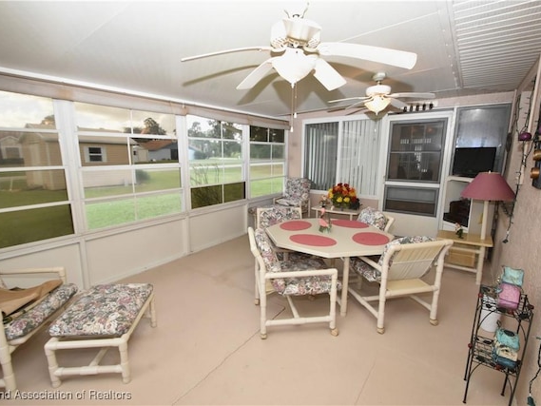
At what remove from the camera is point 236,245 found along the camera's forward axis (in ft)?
13.9

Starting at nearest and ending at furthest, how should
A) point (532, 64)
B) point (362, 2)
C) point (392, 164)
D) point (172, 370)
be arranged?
point (362, 2) → point (172, 370) → point (532, 64) → point (392, 164)

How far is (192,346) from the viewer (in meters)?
1.97

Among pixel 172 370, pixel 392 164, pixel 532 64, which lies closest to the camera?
pixel 172 370

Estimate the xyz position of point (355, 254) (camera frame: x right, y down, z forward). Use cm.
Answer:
(71, 43, 215)

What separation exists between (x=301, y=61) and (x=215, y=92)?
2.10 meters

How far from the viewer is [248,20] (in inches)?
61.8

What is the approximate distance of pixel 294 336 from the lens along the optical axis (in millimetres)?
2119

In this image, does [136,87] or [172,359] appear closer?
[172,359]

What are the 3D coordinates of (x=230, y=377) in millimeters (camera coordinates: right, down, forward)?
(-275, 1186, 1709)

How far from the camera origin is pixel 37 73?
7.54 ft

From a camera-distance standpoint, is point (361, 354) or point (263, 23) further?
point (361, 354)

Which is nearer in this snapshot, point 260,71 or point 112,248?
point 260,71

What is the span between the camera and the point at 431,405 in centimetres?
153

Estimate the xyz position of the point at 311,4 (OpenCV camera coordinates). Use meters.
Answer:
(0.23, -1.12, 1.42)

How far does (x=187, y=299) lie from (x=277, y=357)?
1182mm

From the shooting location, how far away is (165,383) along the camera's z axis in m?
1.65

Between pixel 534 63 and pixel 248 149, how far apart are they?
145 inches

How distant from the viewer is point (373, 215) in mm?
3069

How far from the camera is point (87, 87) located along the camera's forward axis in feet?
8.46

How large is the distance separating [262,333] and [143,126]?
2829 mm

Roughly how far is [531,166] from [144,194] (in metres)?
3.97

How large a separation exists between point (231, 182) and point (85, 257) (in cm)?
249
